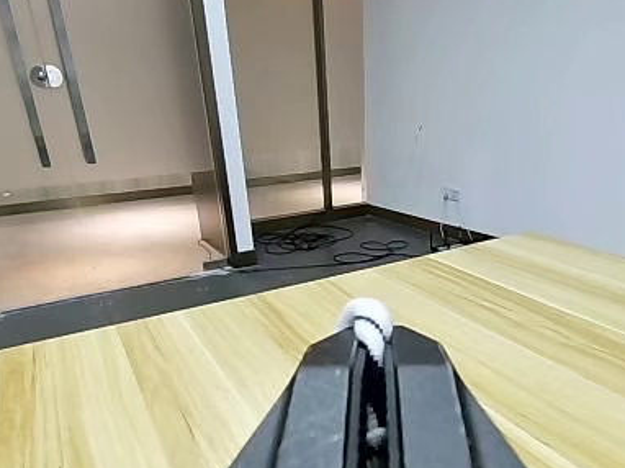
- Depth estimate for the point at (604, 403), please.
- 45.9 centimeters
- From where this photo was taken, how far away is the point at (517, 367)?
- 54.0 centimeters
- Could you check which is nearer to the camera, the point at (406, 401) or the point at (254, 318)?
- the point at (406, 401)
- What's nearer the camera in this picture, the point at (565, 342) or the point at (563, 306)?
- the point at (565, 342)
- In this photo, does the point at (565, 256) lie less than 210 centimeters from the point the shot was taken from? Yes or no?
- yes
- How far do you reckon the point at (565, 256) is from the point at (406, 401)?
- 95.8 centimeters
